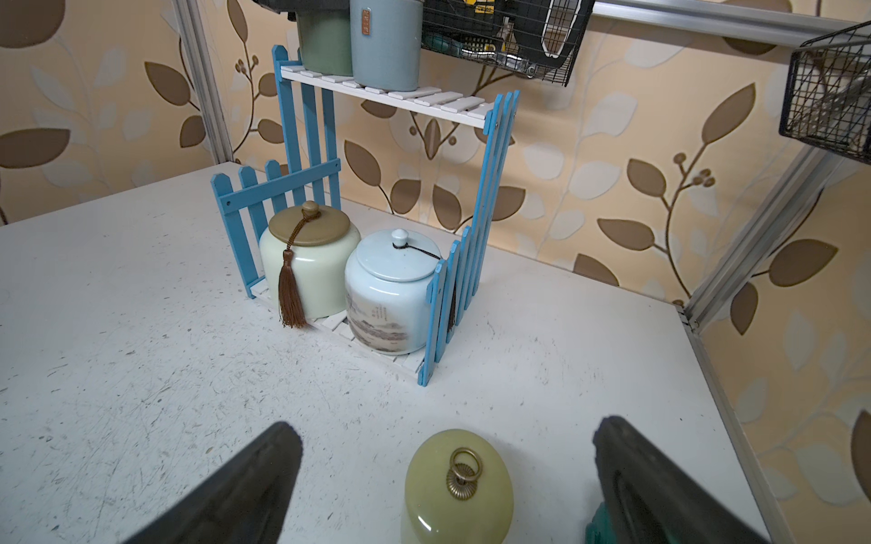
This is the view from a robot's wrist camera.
Prompt: Project the fingertip-to-light blue canister vector onto the approach axis: how long is it (centimeters)? Digits only.
Response: 31.9

Prompt: What's the distance from the claw tips to the tassel at pixel (288, 291) (centimeters)? Digits only.
Response: 32.9

Prompt: For a straight-on approach to the light blue canister, what lateral and vertical repositioning does the gripper need first (centimeters)?
Response: left 6.2; up 15.7

